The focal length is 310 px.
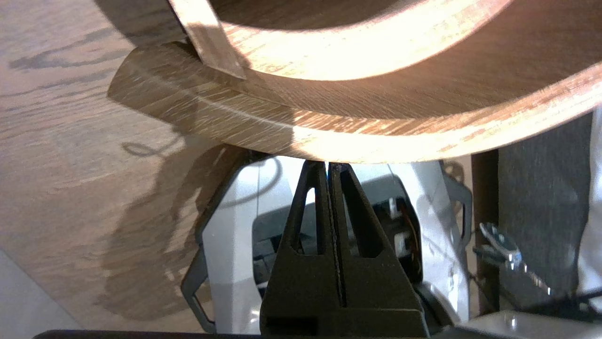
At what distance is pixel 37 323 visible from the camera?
28.47 inches

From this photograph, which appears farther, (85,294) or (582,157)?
(85,294)

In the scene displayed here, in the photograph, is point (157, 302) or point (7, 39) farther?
point (157, 302)

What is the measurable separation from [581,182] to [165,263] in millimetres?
934

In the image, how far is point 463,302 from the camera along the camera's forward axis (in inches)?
26.17

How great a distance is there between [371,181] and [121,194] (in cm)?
55.5

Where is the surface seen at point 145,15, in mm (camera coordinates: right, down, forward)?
(-299, -302, 575)

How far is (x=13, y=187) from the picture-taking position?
63.0cm

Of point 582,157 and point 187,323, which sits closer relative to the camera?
point 582,157

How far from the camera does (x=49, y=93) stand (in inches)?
22.99

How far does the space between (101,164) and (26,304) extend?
0.401m

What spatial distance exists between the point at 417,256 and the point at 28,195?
842 millimetres

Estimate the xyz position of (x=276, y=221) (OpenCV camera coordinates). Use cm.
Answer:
(-4.5, 8.4, 54.1)

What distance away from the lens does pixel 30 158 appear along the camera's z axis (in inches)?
24.34

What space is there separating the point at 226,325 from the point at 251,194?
0.272 meters

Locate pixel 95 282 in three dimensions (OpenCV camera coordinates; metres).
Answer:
(-0.519, 0.271, 0.756)

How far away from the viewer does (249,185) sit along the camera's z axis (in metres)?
0.493

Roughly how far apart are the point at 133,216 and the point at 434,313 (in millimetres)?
662

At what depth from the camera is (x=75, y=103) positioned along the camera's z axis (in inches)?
23.70

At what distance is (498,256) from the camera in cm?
38.6

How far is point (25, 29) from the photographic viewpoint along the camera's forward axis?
54.0 centimetres
